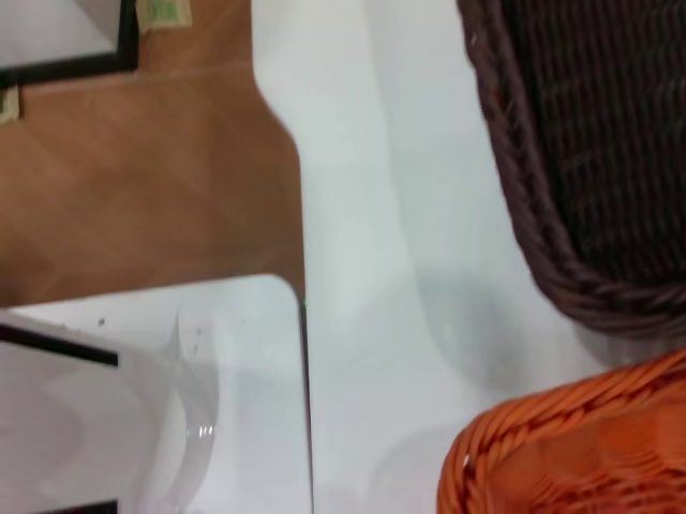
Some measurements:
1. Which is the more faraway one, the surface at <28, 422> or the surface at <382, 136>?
The surface at <28, 422>
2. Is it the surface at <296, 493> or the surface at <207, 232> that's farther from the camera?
The surface at <207, 232>
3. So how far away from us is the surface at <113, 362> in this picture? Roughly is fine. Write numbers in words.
Seventy-four centimetres
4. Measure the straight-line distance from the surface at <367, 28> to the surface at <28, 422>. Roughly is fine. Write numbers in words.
Forty-six centimetres
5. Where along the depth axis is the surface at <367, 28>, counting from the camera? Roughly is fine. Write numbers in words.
Thirty-six centimetres
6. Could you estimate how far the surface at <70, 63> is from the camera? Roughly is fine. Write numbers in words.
One hundred thirty-five centimetres
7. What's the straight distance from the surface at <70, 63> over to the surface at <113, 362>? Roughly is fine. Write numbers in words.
Eighty-six centimetres
